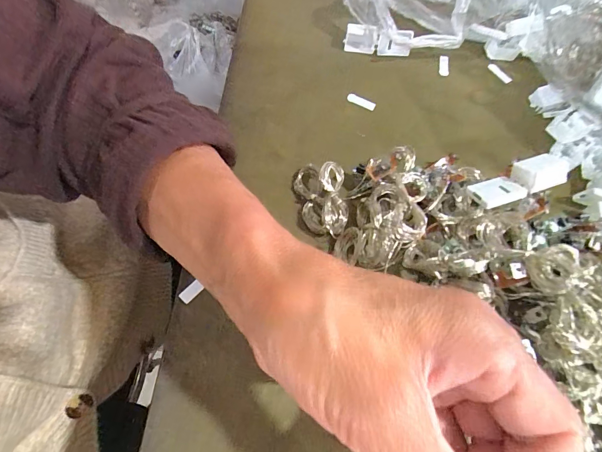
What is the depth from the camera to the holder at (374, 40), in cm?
29.2
